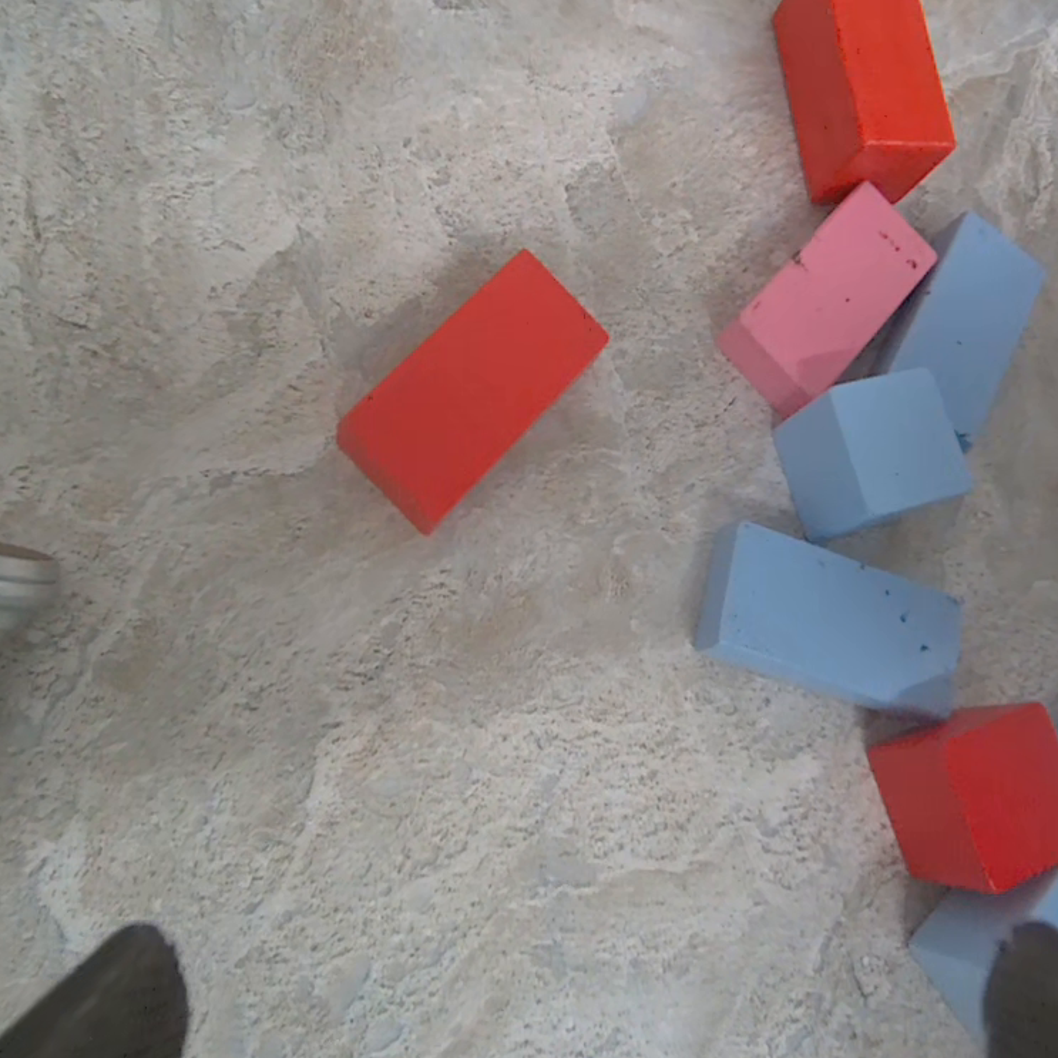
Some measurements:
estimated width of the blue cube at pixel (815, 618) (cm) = 2.9
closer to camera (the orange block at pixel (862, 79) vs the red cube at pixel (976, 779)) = red cube
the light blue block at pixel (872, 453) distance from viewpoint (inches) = 8.5
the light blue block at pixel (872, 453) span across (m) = 0.039
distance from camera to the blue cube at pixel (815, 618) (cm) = 21.5
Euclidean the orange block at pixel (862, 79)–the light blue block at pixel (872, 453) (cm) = 9.5
